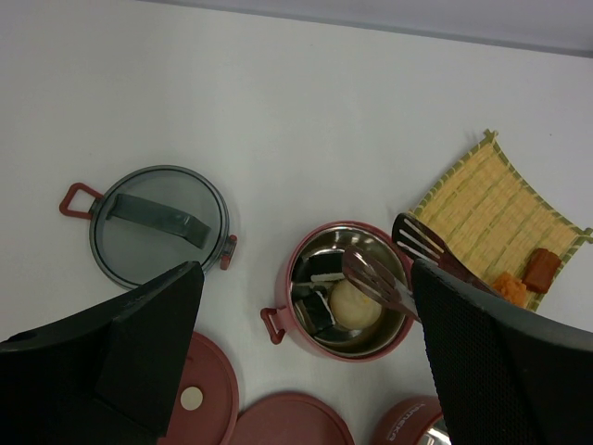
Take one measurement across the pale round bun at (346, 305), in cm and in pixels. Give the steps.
True span ~ 5.7 cm
Edges: (331, 293), (372, 324)
Span in pixels = sqrt((372 - 331)**2 + (324 - 293)**2) = 51 px
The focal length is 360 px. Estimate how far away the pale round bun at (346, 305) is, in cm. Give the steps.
Distance = focal length * true span / span in pixels = 360 * 5.7 / 51 = 40.2 cm
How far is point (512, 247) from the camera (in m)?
0.51
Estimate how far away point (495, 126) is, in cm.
57.4
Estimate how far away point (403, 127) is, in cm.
52.9
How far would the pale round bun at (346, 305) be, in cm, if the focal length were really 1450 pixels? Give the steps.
Distance = focal length * true span / span in pixels = 1450 * 5.7 / 51 = 162.1 cm
